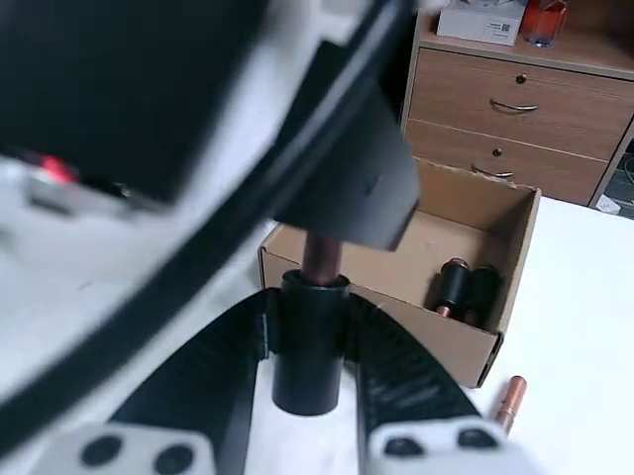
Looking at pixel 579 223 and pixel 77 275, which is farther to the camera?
pixel 579 223

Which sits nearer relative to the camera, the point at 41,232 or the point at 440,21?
the point at 41,232

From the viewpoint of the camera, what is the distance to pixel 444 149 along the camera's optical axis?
1180 millimetres

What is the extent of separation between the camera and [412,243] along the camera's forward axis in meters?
0.363

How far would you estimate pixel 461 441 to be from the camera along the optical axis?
0.249 ft

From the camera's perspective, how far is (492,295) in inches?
11.89

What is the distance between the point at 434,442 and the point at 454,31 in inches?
44.26

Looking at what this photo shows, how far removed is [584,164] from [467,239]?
0.869 metres

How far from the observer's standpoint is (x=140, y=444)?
73 mm

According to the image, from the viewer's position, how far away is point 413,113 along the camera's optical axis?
44.90 inches

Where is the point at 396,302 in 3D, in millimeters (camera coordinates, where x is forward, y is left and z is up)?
(253, -40, -37)

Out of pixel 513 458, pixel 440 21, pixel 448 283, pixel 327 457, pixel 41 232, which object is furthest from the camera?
pixel 440 21

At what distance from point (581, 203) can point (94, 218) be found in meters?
1.118

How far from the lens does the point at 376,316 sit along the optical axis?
0.121 metres

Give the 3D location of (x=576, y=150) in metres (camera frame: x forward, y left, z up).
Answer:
(1.051, -0.585, 0.204)

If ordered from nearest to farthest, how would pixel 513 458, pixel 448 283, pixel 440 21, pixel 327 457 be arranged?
pixel 513 458 < pixel 327 457 < pixel 448 283 < pixel 440 21

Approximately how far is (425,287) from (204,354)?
0.810 ft

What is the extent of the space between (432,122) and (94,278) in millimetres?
980

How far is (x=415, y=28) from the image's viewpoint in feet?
3.428

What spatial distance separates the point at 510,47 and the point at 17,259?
3.399 ft

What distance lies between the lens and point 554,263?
35.1 cm

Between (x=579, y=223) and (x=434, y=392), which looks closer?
(x=434, y=392)

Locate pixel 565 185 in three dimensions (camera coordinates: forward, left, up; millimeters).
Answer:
(1112, -592, 130)
